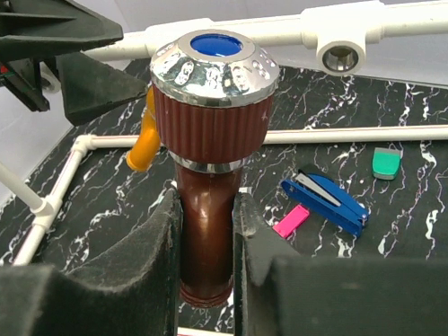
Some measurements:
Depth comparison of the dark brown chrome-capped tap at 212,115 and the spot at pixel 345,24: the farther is the spot at pixel 345,24.
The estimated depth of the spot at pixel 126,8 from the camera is 41 inches.
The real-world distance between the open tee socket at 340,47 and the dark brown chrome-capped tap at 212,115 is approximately 9 inches.
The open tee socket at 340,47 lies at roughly 12 inches from the camera.
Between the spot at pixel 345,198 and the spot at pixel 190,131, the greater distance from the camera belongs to the spot at pixel 345,198.
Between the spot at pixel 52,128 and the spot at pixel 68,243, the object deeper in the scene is the spot at pixel 52,128.
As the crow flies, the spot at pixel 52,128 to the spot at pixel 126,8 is 15 inches.
